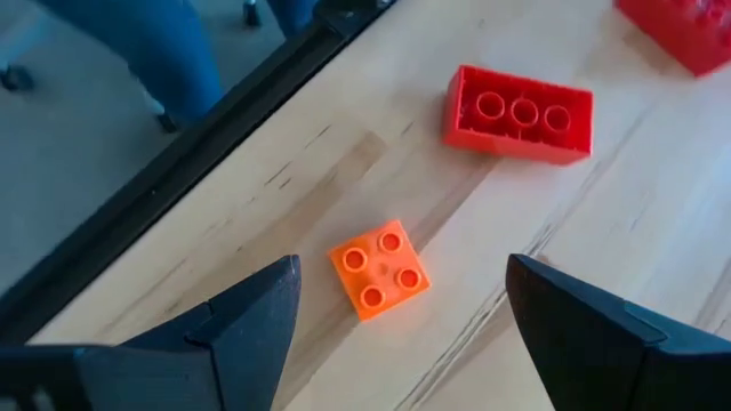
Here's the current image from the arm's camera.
Q: In a photo editor, should I drag the red block at (516,115) left or right to bring it horizontally closer to the small orange block at (382,273)?
A: Left
Q: From the camera's view, would pushing the red block at (516,115) on its right side make it slide toward the small orange block at (382,273)?
A: Yes
